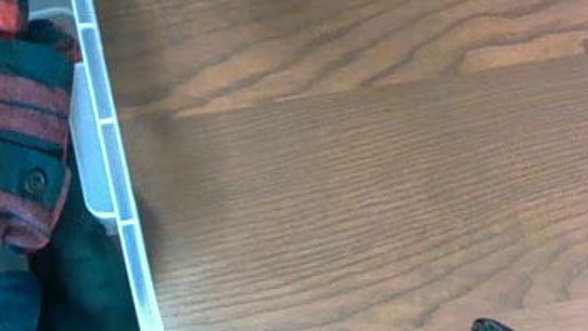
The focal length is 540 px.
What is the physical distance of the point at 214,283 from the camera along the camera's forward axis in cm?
38.9

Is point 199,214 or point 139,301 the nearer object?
point 139,301

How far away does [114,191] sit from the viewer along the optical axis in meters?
0.254

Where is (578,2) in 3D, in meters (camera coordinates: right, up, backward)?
(0.222, 0.130, -0.475)

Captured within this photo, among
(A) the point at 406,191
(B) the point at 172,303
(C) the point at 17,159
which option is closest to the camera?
(C) the point at 17,159

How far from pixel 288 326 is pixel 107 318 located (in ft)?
0.471

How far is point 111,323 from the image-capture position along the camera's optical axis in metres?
0.299

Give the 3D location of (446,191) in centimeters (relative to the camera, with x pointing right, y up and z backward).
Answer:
(11.1, -1.9, -43.4)

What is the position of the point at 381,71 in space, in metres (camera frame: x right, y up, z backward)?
(0.065, 0.073, -0.435)

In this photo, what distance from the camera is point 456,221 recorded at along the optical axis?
0.433 metres

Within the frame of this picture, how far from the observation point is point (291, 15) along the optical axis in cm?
42.5

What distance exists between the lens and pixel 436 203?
431 mm

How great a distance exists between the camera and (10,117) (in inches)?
9.73

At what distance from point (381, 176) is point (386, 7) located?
0.435 ft

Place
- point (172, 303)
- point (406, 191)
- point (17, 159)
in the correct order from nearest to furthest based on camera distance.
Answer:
point (17, 159) < point (172, 303) < point (406, 191)

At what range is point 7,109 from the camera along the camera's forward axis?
0.246m

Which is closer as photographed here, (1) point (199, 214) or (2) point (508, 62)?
(1) point (199, 214)

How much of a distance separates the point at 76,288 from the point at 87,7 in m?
0.160

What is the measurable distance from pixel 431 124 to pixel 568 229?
0.129m

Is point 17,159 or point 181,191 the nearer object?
point 17,159

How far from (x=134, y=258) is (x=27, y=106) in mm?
93

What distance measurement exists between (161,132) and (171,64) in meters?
0.053

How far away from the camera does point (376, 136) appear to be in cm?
42.8
